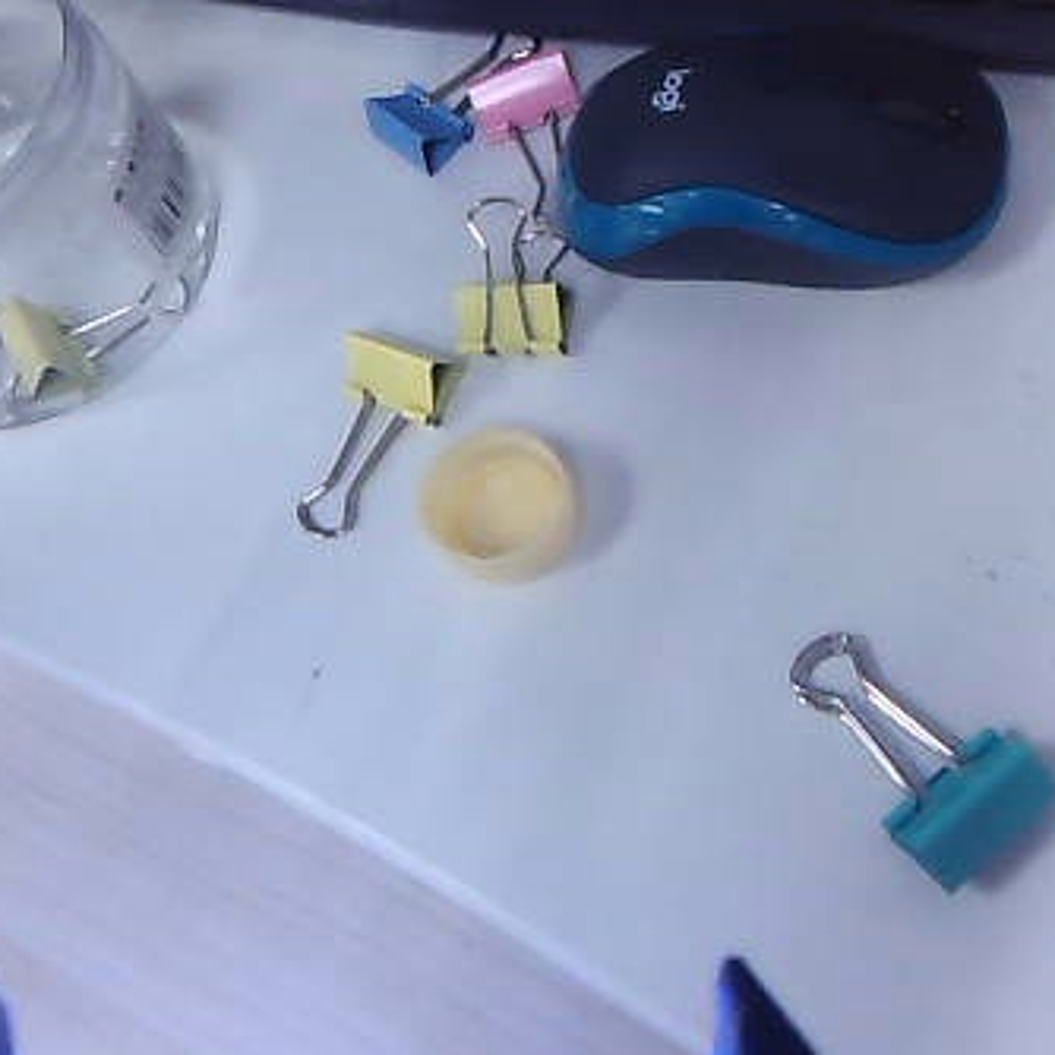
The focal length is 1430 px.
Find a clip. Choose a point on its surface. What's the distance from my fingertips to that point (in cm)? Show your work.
Where the fingertips would meet: pixel (370, 984), depth ≈ 9.6 cm
Clip: pixel (961, 822), depth ≈ 24.0 cm
Ahead = object depth - fingertip depth = 24.0 - 9.6 = 14.4 cm
Right of the fingertips ≈ 8.5 cm
Down from the fingertips ≈ 2.9 cm
Straight-line distance = √(ahead² + right² + down²) = √(14.4² + 8.5² + 2.9²) = 17.0 cm
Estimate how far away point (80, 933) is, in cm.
35.8
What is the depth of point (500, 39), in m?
0.38
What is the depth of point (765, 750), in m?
0.27
